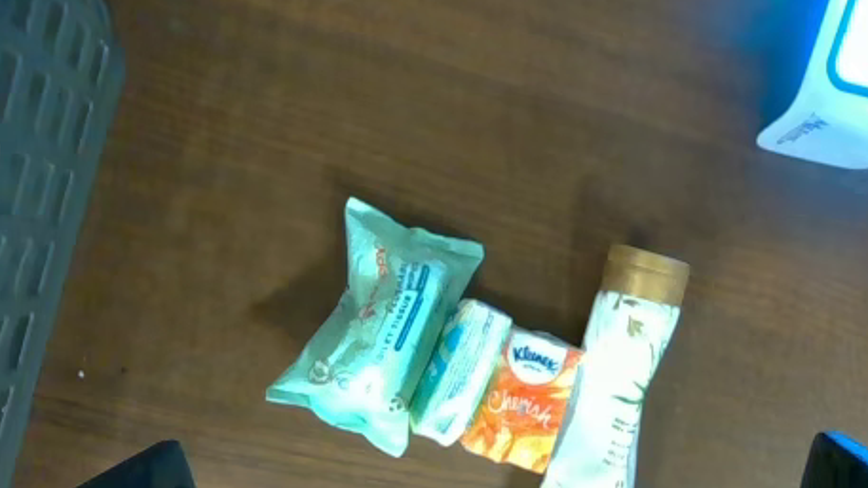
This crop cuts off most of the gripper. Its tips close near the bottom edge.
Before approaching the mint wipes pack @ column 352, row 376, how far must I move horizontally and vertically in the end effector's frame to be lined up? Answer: left 0.078 metres, down 0.126 metres
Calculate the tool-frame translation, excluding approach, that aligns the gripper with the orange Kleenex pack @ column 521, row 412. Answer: right 0.010 metres, down 0.161 metres
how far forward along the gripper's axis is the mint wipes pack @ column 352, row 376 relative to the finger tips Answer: 0.188 metres
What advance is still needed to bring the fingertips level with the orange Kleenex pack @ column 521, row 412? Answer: 0.202 metres
